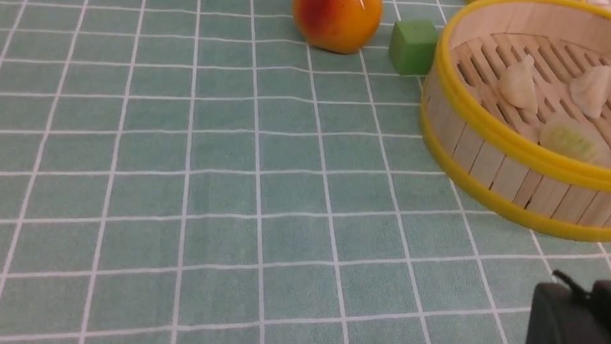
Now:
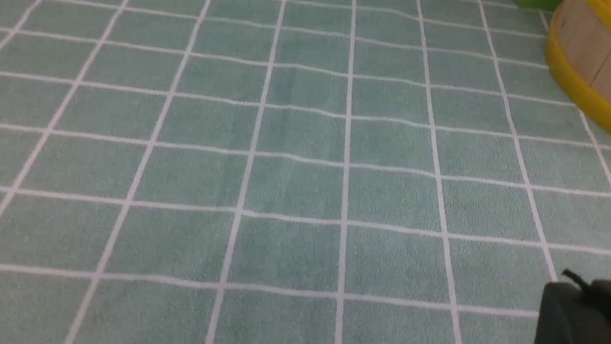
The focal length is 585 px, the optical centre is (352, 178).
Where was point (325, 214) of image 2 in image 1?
[246, 317]
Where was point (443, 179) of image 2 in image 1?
[341, 265]
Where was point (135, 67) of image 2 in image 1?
[67, 196]
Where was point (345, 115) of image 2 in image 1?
[256, 215]
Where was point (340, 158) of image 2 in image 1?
[254, 260]
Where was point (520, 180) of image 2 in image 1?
[402, 256]
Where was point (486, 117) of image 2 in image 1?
[373, 197]
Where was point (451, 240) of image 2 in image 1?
[349, 323]
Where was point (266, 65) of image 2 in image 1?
[183, 174]
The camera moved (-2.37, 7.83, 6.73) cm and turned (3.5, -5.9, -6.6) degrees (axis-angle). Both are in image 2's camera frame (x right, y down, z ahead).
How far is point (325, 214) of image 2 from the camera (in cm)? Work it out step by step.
Match in image 1: (246, 317)
Lens distortion: small
Without the rotation = (246, 317) rotated by (-3.5, 5.9, 6.6) degrees = (289, 343)
Disparity in y = 343 - 214 = 129 px
Pixels from centre = 343 - 178 = 165 px
Depth = (focal length · move down - pixels from centre · move ahead) / disparity = (585 · 7.83 - 165 · 6.73) / 129 = (4580.55 - 1110.45) / 129 = 3470.1 / 129 = 26.9 cm
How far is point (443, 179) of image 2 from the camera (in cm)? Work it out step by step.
Match in image 1: (341, 265)
Lens distortion: small
Without the rotation = (341, 265) rotated by (-3.5, 5.9, 6.6) degrees = (389, 304)
Disparity in y = 304 - 179 = 125 px
Pixels from centre = 304 - 178 = 126 px
Depth = (focal length · move down - pixels from centre · move ahead) / disparity = (585 · 7.83 - 126 · 6.73) / 125 = (4580.55 - 847.98) / 125 = 3732.57 / 125 = 29.9 cm
